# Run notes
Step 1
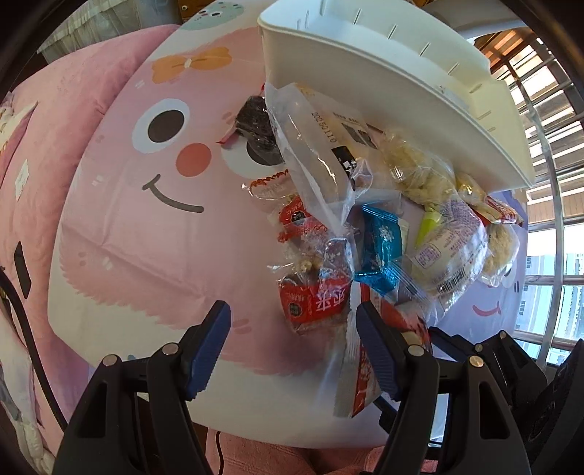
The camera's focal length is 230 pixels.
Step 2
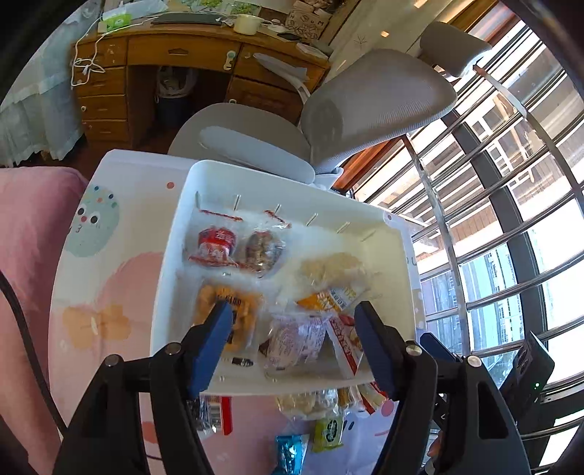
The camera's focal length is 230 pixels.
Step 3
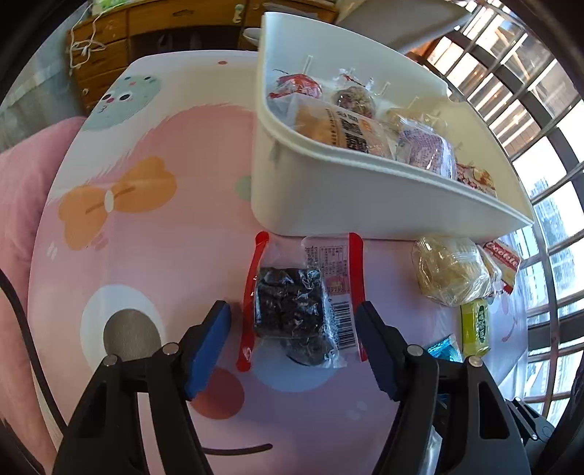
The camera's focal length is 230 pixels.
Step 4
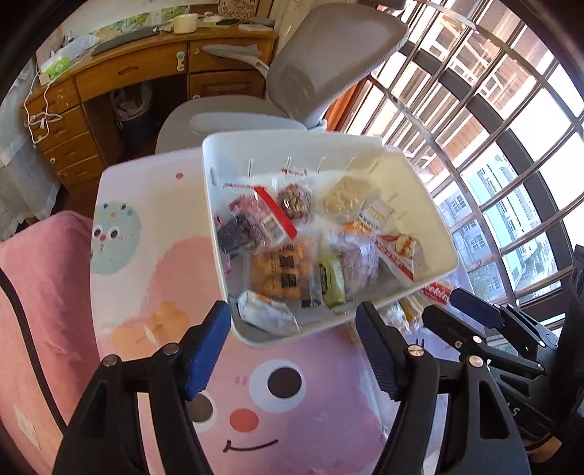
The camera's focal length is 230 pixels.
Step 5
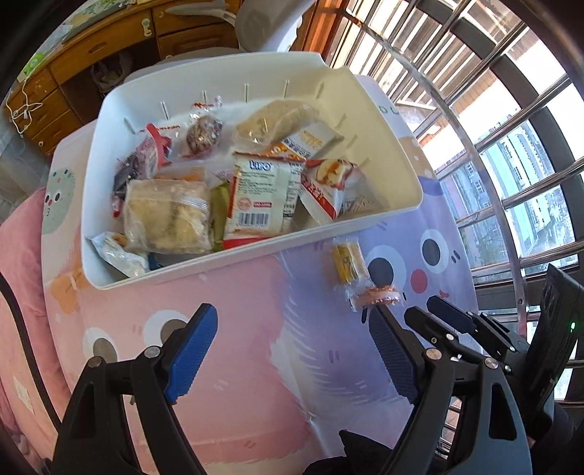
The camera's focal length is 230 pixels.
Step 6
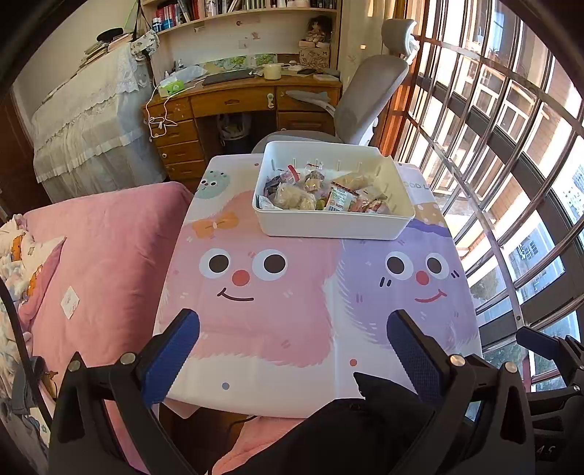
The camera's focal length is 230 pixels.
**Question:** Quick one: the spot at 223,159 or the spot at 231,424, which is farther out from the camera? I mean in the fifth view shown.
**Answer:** That would be the spot at 223,159.

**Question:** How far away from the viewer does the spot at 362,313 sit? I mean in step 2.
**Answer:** Estimated at 99 mm.

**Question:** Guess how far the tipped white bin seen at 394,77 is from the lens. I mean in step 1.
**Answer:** 113 mm, roughly.

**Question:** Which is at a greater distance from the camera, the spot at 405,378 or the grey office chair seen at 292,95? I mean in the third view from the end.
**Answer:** The grey office chair seen at 292,95 is deeper.

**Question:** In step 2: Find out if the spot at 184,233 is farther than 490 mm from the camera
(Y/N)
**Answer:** N.

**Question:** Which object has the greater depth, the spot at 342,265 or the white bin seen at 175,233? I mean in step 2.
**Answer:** The spot at 342,265, by depth.

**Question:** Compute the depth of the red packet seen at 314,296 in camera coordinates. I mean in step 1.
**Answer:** I'd estimate 136 mm.

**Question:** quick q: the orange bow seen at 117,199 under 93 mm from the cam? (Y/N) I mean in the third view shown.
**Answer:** N.

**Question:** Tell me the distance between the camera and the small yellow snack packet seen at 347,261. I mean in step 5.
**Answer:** The depth is 225 mm.

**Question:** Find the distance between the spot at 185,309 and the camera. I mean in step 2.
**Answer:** 218 mm.

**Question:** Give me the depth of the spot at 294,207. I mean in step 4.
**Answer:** Estimated at 326 mm.

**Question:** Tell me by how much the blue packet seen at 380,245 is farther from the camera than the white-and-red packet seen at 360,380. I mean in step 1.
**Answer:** The blue packet seen at 380,245 sits 40 mm further back.

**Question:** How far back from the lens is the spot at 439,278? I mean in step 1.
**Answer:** Depth: 137 mm.

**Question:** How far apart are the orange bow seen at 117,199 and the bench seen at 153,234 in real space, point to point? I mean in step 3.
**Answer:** My estimate is 46 mm.

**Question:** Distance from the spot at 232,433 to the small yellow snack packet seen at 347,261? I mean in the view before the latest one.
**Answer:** Approximately 235 mm.

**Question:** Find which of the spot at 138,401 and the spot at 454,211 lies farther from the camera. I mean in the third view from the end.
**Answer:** The spot at 454,211 is further away.

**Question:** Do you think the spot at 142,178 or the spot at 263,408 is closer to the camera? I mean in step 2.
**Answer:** The spot at 263,408 is in front.

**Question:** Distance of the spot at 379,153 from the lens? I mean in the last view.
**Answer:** Estimated at 520 mm.

